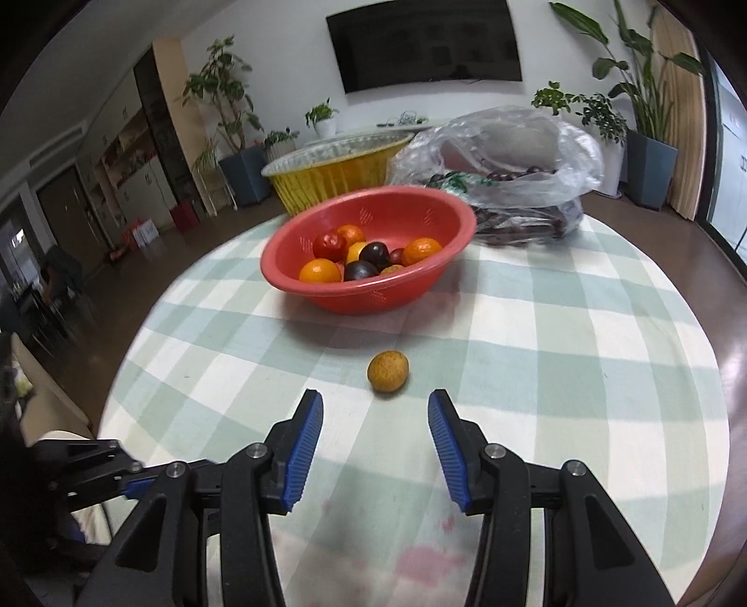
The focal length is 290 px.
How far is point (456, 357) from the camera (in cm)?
19.6
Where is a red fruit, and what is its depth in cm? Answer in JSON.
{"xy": [329, 247], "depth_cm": 24.5}
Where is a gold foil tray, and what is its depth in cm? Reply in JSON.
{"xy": [336, 177], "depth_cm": 32.9}
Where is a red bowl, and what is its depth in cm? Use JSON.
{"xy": [326, 293], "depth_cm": 18.5}
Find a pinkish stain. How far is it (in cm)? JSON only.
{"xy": [420, 561], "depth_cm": 10.7}
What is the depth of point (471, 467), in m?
0.072
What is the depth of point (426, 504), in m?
0.130
